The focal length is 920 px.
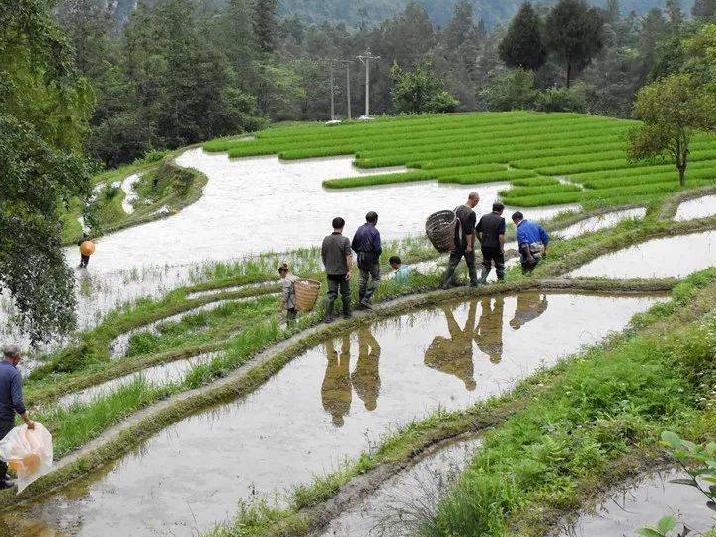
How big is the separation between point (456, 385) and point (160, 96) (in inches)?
2515

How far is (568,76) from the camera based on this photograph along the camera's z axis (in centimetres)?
7711

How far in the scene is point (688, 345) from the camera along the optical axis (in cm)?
1056

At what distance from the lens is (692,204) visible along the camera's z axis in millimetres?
25447

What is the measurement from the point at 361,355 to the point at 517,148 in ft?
110

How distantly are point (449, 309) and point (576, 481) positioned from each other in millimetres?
7962

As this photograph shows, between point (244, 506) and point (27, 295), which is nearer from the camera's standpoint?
point (244, 506)

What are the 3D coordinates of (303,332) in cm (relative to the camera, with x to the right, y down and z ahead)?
(-88, 103, 1473)

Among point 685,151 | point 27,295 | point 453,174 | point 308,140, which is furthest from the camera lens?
point 308,140

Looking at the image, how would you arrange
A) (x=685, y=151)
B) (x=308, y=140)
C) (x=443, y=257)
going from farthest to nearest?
1. (x=308, y=140)
2. (x=685, y=151)
3. (x=443, y=257)

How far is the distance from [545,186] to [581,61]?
49.2 metres

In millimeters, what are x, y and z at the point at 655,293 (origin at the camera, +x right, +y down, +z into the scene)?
(5296, 452, 16609)

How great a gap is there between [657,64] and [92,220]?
68.2 meters

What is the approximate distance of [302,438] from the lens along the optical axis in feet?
35.4

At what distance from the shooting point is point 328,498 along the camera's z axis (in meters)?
8.84

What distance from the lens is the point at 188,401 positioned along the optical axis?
1189 cm

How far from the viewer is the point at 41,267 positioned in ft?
56.2

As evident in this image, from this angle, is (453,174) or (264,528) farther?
(453,174)

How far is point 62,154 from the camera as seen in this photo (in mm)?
17099

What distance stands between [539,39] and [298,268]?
2497 inches

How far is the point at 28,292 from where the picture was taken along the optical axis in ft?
55.2

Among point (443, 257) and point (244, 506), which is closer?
point (244, 506)

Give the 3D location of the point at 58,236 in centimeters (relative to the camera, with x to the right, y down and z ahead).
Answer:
(-593, -64, 1794)
